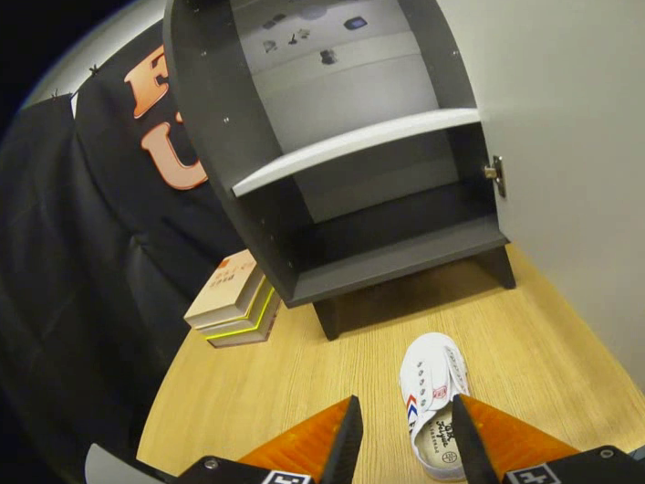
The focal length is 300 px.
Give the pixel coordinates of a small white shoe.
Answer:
(433, 403)

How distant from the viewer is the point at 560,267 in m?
0.211

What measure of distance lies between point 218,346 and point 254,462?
22.13 inches

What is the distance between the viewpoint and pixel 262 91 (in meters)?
0.562

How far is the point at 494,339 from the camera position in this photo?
32.1 centimetres

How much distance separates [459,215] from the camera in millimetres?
443

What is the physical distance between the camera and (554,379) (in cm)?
22.6

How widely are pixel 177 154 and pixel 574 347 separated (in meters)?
1.000

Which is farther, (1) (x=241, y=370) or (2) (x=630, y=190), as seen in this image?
(1) (x=241, y=370)

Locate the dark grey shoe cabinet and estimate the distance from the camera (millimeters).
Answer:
(342, 147), 323 millimeters

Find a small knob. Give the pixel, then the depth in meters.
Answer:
(493, 173), 0.301 meters

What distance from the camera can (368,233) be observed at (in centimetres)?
51.4

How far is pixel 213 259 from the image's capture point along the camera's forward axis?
913 mm

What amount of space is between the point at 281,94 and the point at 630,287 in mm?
664

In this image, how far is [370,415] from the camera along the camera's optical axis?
0.306 metres

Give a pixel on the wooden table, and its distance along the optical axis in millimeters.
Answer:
(269, 394), 408 millimeters

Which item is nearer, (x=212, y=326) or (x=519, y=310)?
(x=519, y=310)

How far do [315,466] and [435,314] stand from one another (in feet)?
1.251

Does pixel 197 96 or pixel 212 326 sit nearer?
pixel 197 96

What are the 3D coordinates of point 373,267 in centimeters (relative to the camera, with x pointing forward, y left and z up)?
(40.9, -7.0, -4.0)

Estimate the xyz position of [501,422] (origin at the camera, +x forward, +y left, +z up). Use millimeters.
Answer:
(82, -67, -83)
